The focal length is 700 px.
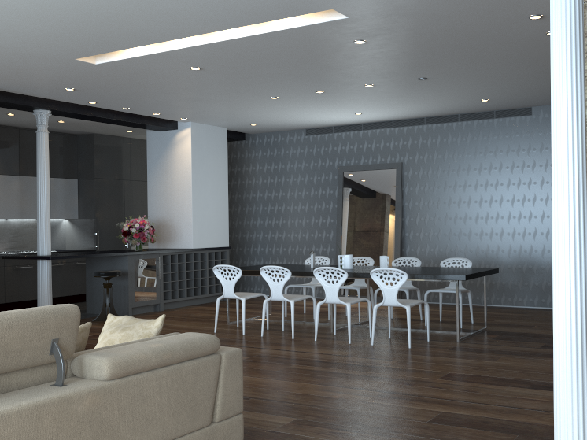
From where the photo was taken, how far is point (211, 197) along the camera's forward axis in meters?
11.8

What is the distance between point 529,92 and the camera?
9070 mm

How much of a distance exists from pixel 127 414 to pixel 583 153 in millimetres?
2400

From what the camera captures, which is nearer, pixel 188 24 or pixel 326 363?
pixel 188 24

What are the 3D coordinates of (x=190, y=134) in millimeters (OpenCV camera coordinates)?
(-1675, -1394, 11467)

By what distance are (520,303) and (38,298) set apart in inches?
270

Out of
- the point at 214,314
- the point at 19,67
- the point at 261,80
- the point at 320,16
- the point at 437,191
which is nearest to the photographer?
the point at 320,16

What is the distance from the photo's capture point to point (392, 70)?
304 inches

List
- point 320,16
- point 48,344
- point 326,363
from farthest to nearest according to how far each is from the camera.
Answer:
point 326,363, point 320,16, point 48,344

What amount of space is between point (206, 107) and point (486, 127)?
167 inches

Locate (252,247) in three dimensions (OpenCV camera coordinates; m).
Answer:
(-0.76, 0.51, 13.05)

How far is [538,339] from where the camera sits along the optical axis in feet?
24.5

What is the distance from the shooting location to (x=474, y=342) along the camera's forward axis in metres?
7.42

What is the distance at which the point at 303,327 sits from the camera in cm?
884

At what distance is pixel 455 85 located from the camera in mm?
8579

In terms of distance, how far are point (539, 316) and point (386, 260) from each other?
2.54 meters

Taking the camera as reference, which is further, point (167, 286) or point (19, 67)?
point (167, 286)

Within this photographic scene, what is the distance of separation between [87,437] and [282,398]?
7.48 ft

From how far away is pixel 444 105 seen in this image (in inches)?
394

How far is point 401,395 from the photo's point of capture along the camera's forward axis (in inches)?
205

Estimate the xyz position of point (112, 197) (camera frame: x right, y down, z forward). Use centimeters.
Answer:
(-330, -40, 1303)

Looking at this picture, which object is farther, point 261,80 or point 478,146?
point 478,146

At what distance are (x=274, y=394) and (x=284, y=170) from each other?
7.64 meters
